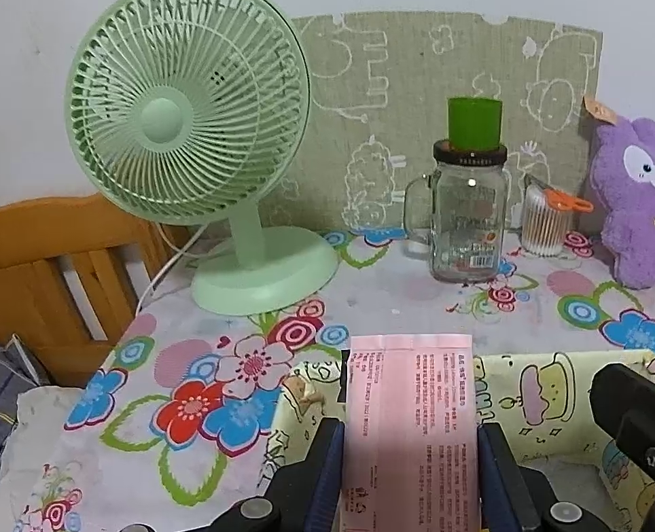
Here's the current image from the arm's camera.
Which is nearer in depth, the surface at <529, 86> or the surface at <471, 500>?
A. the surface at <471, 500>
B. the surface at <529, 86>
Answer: A
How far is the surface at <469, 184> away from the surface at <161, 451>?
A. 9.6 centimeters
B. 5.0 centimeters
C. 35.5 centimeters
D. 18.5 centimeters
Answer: C
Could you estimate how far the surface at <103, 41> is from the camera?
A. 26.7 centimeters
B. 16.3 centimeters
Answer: A
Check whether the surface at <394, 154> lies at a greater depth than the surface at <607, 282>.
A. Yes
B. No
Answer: A
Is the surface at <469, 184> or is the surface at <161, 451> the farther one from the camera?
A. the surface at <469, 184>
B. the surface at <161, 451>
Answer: A
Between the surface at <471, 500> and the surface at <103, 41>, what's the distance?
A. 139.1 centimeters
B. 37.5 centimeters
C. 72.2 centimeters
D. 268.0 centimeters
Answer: B
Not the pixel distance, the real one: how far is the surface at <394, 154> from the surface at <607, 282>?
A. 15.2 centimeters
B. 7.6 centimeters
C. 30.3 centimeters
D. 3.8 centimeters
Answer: C
